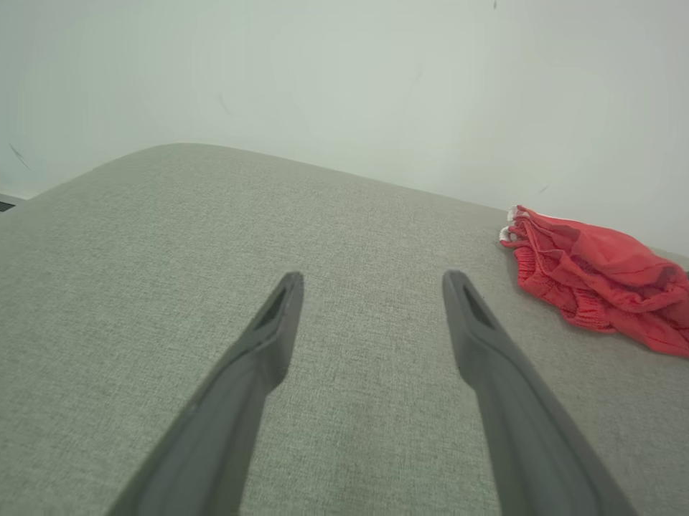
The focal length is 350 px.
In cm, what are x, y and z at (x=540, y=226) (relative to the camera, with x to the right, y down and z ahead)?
(17.2, -2.9, 29.1)

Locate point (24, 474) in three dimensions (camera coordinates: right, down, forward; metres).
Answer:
(-0.145, 0.099, 0.153)

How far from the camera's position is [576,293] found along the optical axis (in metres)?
0.249

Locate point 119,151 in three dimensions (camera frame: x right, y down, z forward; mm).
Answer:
(-440, -209, 702)

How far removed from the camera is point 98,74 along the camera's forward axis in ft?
2.083

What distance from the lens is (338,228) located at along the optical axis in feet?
1.077

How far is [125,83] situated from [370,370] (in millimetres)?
697

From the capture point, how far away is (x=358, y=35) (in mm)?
535

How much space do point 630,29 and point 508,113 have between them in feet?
0.642

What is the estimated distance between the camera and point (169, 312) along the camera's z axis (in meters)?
0.227

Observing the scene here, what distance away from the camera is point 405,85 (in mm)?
557

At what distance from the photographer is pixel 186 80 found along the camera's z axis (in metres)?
0.614

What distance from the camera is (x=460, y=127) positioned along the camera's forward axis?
572 millimetres

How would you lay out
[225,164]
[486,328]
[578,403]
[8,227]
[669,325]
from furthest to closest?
[225,164] → [8,227] → [669,325] → [578,403] → [486,328]

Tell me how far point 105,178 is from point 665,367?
1.791 feet

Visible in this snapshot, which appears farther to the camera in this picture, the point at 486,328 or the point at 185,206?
the point at 185,206

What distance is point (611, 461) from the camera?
0.178m

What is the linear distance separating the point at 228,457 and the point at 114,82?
77.7cm

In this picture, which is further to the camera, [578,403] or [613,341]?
[613,341]

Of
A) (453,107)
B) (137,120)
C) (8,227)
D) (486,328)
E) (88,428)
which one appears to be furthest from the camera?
(137,120)

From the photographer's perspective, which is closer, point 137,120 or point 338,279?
point 338,279

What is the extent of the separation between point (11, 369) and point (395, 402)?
21.1 centimetres

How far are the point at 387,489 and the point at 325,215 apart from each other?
0.809 feet
